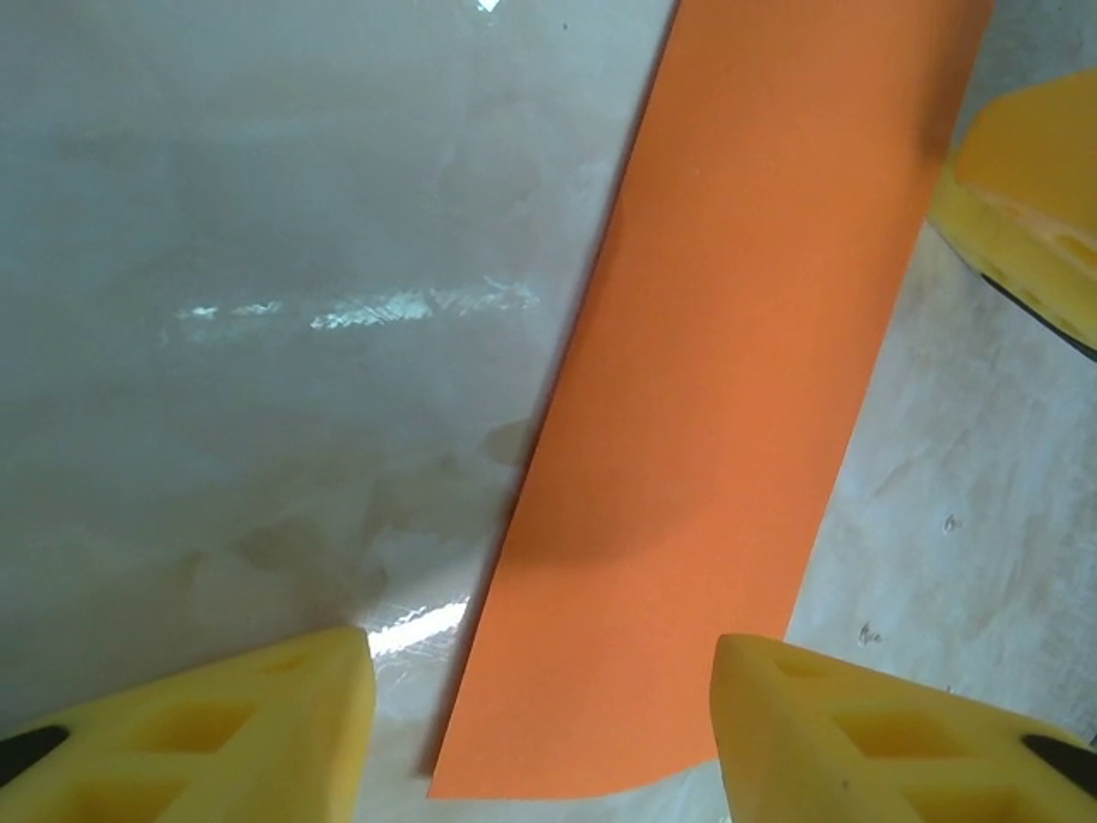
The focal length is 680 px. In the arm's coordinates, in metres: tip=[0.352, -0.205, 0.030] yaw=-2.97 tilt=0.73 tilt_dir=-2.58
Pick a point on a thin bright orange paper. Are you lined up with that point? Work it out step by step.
Thin bright orange paper: at (785, 158)
Going straight down, the gripper lands at: (480, 621)
Gap right in the picture ≈ 0.070 m
Gap up in the picture ≈ 0.076 m
Picture right, in the arm's axes = (cos(yaw), sin(yaw)) = (cos(-2.97), sin(-2.97)) = (-0.985, -0.171)
Picture up, in the arm's axes = (-sin(yaw), cos(yaw)) = (0.171, -0.985)
Move = gap right × picture right + gap up × picture up = 0.070 × (-0.985, -0.171) + 0.076 × (0.171, -0.985) = (-0.056, -0.087) m
New position = tip + move = (0.352, -0.205) + (-0.056, -0.087) = (0.296, -0.292) m
Distance to move = √((-0.056)² + (-0.087)²) = 0.103 m
Lined up (within 0.02 m)? 0.103 ≥ 0.02, so no
